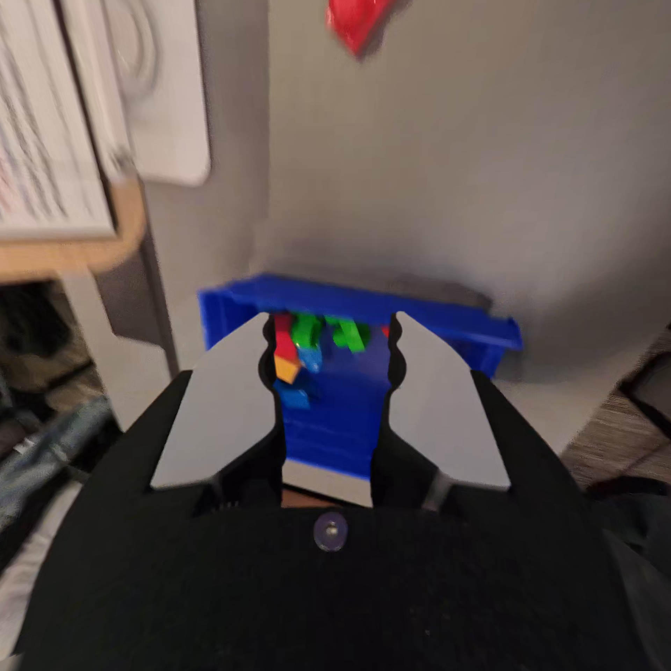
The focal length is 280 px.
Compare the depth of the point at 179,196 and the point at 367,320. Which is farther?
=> Of the pair the point at 179,196 and the point at 367,320, the one farther out is the point at 179,196.
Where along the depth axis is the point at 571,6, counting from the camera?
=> The estimated depth of the point at 571,6 from the camera is 7.7 inches.
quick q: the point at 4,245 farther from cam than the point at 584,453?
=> No
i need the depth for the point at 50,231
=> The distance from the camera to the point at 50,231 comes out to 7.3 inches.
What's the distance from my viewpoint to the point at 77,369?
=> The point at 77,369 has a depth from the camera of 36.0 inches.
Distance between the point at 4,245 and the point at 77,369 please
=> The point at 4,245 and the point at 77,369 are 38.9 inches apart.
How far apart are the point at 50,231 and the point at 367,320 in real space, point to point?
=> The distance from the point at 50,231 to the point at 367,320 is 8.9 inches.
